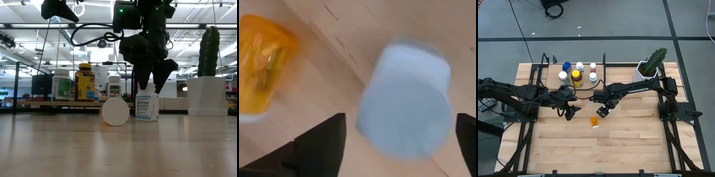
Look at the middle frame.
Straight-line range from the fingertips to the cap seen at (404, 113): 0.017 m.
